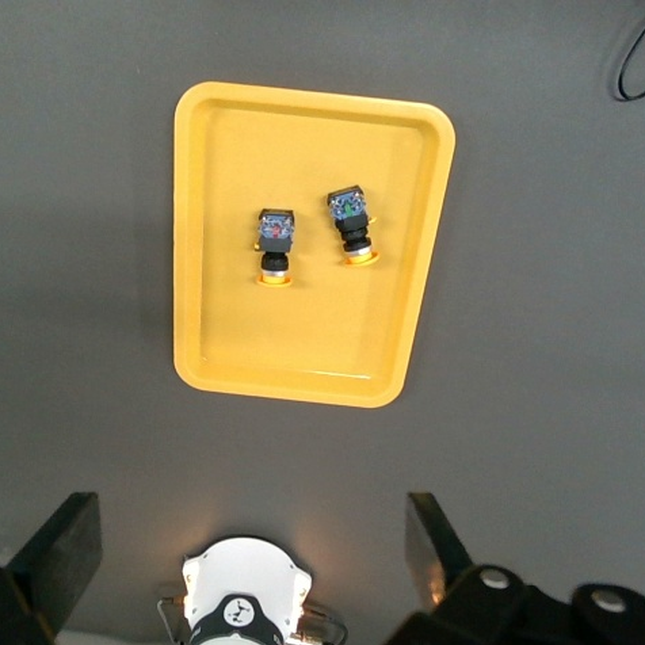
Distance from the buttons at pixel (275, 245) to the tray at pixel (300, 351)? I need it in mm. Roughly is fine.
It comes to 143 millimeters.
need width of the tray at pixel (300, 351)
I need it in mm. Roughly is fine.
Something like 267 millimeters.
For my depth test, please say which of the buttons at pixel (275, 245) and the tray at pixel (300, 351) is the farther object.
Probably the tray.
